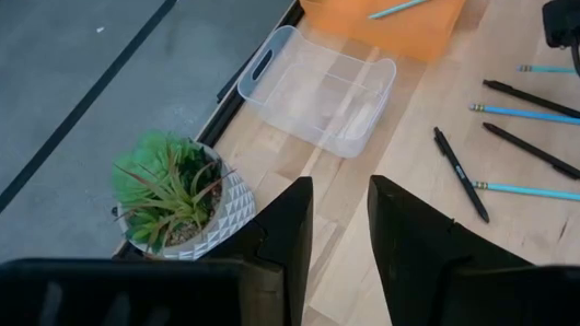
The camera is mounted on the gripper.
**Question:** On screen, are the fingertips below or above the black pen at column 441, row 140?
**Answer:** Below

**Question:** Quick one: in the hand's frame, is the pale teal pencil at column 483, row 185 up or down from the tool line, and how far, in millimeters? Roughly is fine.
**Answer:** 172mm down

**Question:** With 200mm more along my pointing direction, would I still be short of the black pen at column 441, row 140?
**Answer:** Yes

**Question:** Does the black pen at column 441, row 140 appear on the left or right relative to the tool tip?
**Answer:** Right

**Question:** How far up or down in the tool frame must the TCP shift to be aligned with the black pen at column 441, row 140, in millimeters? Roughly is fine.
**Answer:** 127mm down

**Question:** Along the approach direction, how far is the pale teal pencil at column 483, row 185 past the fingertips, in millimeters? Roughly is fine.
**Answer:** 323mm

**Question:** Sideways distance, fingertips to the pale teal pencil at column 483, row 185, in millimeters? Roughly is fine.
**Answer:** 224mm right

